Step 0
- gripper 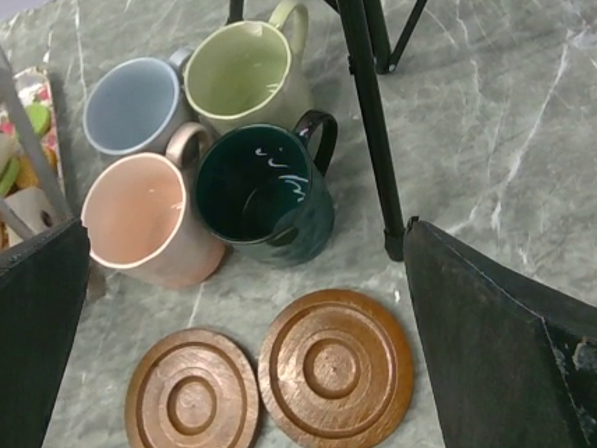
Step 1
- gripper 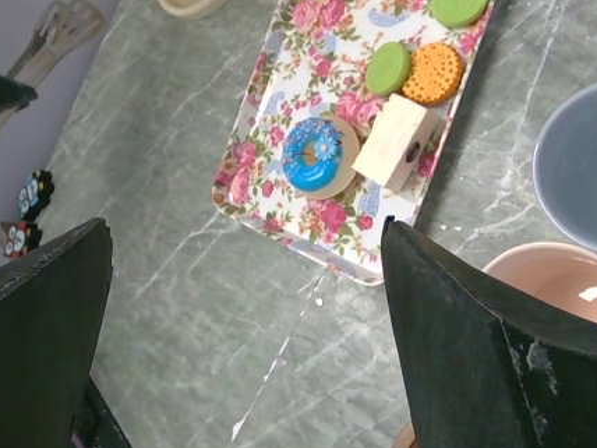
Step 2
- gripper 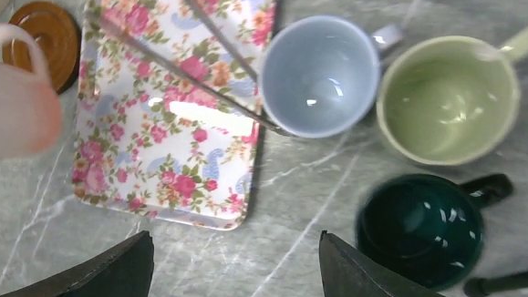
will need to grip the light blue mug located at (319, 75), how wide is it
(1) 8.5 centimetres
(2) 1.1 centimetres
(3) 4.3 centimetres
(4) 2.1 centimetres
1
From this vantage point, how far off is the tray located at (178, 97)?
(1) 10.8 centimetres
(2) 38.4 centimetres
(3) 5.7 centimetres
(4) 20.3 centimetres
2
